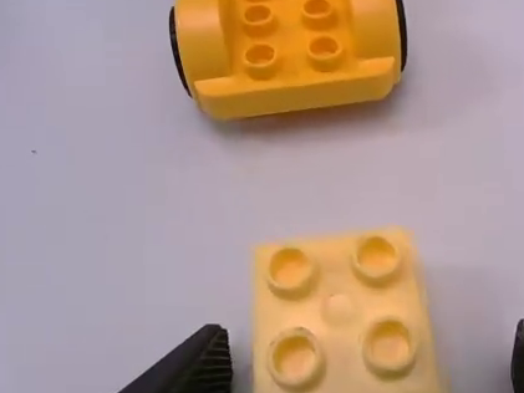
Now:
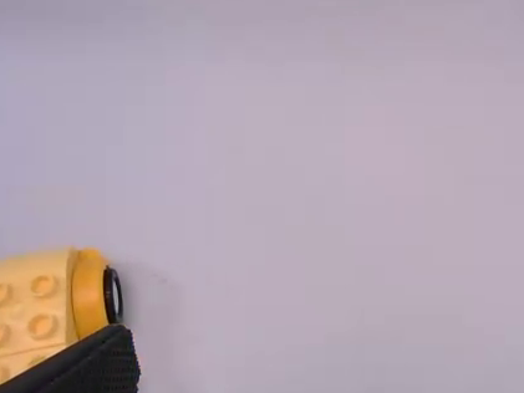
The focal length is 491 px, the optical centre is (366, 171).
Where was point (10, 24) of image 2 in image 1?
out of view
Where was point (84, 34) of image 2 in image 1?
out of view
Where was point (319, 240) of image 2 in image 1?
out of view
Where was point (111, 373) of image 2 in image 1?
on the gripper
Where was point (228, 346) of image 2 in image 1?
[519, 14]
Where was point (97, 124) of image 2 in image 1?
out of view
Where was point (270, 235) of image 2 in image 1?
out of view
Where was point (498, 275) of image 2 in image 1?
out of view
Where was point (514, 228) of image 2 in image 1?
out of view
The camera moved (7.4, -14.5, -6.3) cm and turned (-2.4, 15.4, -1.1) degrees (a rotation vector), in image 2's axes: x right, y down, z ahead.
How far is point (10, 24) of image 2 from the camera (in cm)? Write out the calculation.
Match in image 1: out of view, so can't triangulate
Estimated depth ≈ 30.6 cm
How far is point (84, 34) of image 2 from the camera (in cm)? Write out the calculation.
Match in image 1: out of view, so can't triangulate
Estimated depth ≈ 31.5 cm
